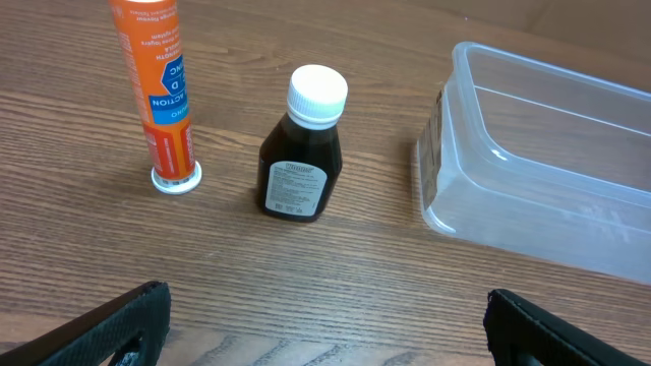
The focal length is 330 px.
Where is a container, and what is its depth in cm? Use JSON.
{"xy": [534, 142], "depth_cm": 32.3}
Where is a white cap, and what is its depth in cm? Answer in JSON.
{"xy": [317, 95], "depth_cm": 15.9}
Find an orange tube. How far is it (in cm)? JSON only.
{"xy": [145, 18], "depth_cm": 13.9}
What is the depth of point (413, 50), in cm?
44.1
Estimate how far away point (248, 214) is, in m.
0.238
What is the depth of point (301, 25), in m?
0.415
